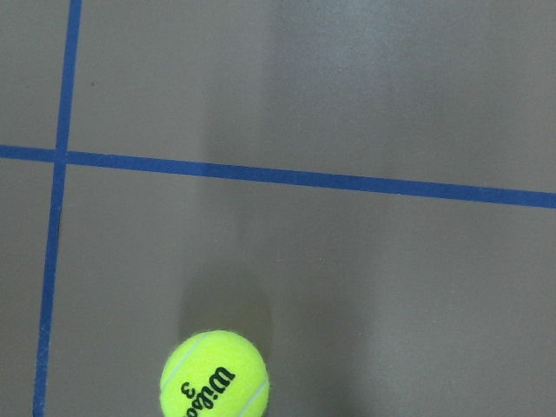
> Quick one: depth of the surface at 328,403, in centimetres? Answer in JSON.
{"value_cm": 28.7}
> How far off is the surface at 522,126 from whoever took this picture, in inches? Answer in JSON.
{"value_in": 10.6}
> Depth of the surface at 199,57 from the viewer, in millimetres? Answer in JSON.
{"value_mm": 296}
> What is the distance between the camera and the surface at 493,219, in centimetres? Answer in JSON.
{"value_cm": 27.2}
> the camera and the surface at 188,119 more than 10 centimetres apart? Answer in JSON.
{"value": true}
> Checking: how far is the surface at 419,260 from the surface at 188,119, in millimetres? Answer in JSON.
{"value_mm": 194}
